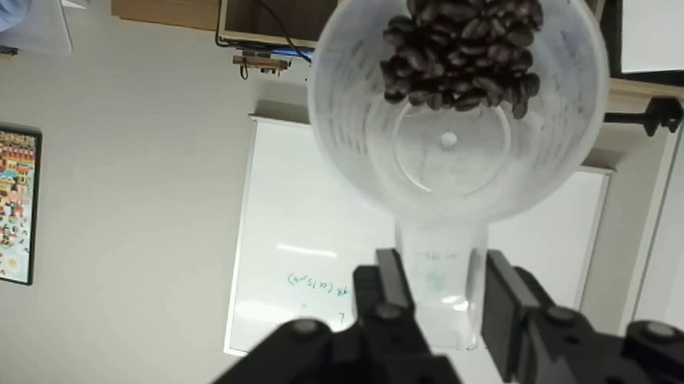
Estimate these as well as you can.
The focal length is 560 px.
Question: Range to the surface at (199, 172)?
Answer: 201.9 centimetres

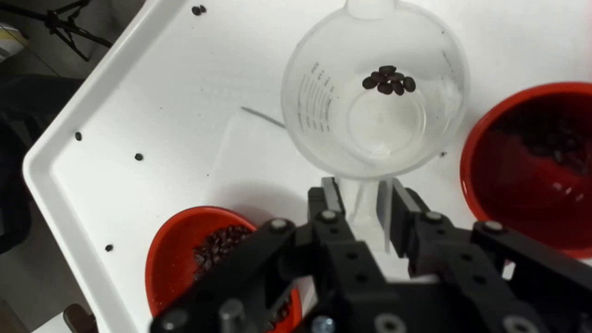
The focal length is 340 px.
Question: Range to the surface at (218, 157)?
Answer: 35.7 centimetres

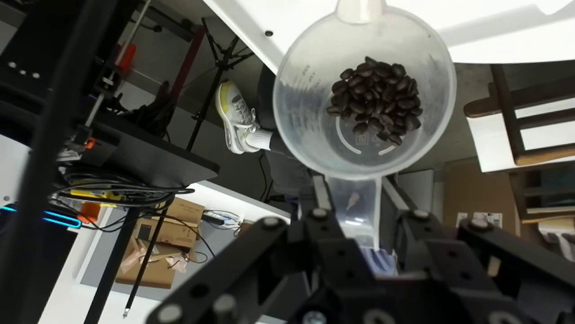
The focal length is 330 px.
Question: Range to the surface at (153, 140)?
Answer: 49.0 centimetres

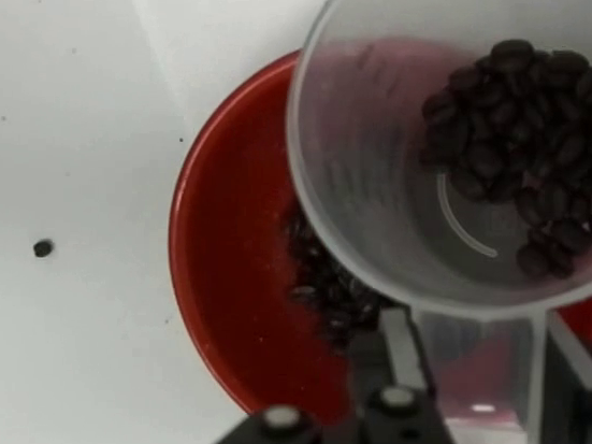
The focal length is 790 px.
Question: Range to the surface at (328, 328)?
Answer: 33.6 centimetres

